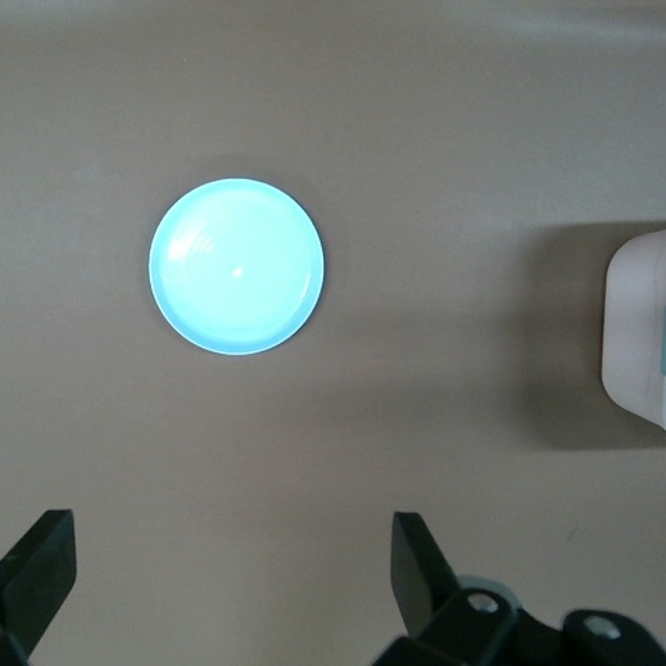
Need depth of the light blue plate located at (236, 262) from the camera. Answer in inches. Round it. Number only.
23
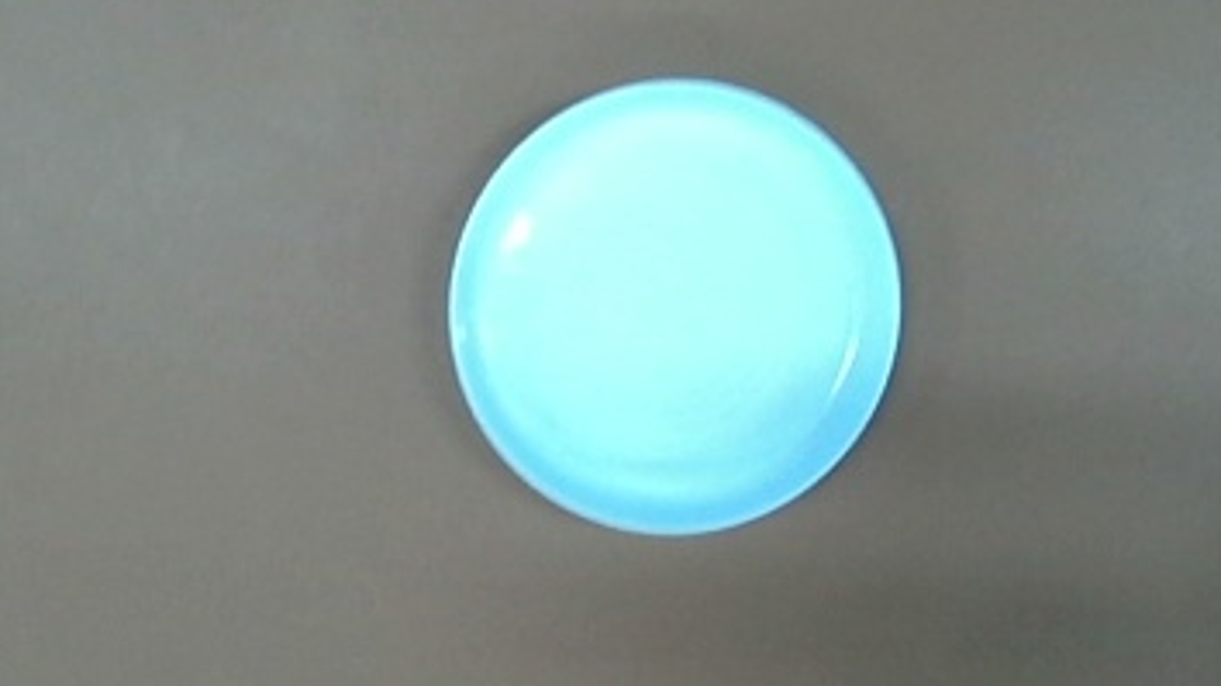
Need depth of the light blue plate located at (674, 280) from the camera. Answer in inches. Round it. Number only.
22
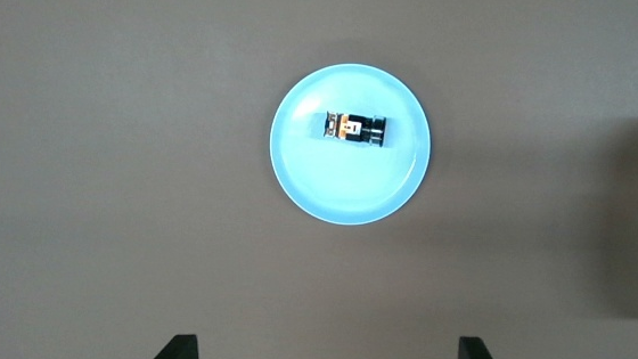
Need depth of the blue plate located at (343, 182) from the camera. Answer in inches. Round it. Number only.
21
